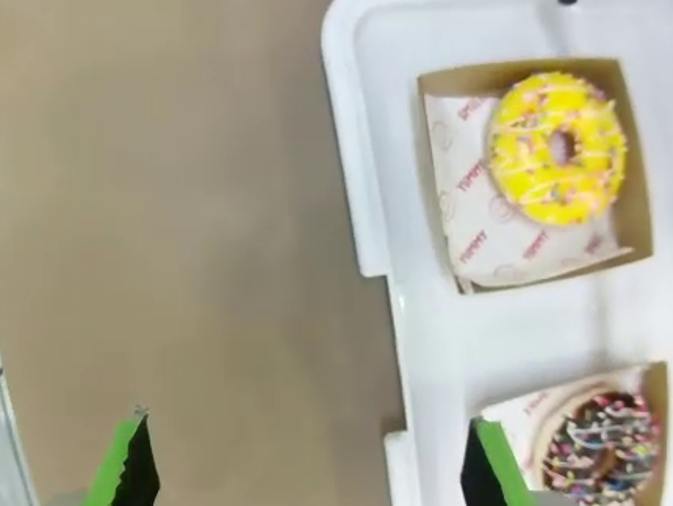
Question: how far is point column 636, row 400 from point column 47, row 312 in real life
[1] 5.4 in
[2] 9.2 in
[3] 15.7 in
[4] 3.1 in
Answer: 3

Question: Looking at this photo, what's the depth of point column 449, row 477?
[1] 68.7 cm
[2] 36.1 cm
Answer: 2

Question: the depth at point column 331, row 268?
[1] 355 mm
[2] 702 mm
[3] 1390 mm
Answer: 1

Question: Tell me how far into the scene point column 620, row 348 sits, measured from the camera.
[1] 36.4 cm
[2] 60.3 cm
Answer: 1

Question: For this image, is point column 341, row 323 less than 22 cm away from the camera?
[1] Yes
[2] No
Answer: 2

